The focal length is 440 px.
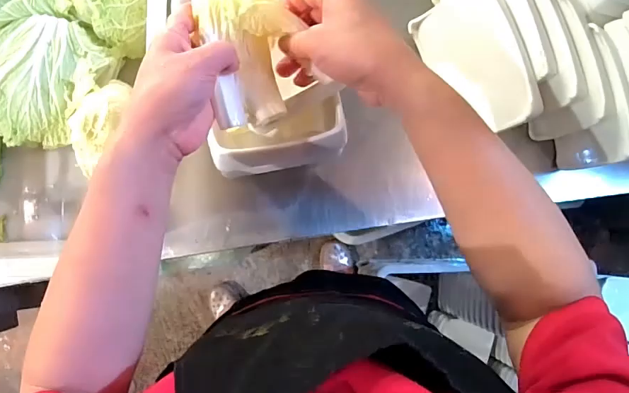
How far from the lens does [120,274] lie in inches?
10.46

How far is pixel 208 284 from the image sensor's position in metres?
1.241

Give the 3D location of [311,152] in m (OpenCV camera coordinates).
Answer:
(-0.002, -0.040, 0.399)

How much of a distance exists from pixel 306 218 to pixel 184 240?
142 mm

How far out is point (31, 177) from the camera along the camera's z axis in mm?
465

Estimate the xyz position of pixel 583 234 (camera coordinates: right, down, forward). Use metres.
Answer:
(0.896, 0.081, 1.236)

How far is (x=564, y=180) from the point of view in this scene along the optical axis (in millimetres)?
533

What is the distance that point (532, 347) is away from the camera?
0.261 m

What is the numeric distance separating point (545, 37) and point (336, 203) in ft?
1.043

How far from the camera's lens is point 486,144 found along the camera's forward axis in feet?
0.912

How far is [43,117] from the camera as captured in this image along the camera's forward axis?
15.65 inches

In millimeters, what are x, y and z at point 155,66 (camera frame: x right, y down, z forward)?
(-100, -89, 265)

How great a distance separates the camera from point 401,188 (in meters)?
0.508

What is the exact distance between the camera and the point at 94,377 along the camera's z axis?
250mm
